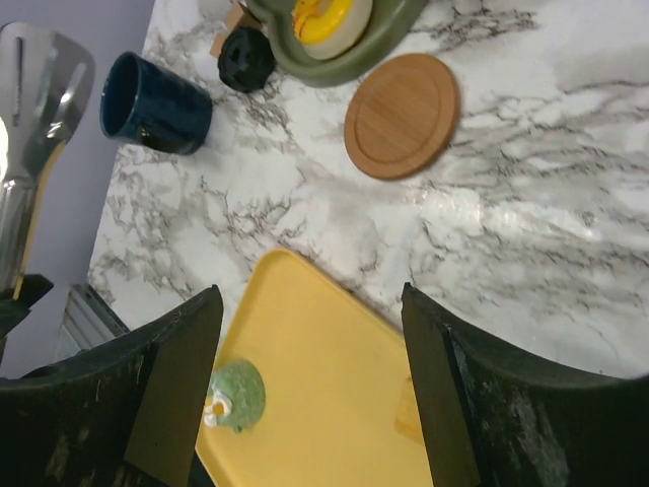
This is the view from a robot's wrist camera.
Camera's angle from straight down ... 40°
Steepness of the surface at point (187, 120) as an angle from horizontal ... 87°
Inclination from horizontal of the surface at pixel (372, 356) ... 0°
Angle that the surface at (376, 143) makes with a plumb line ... 89°
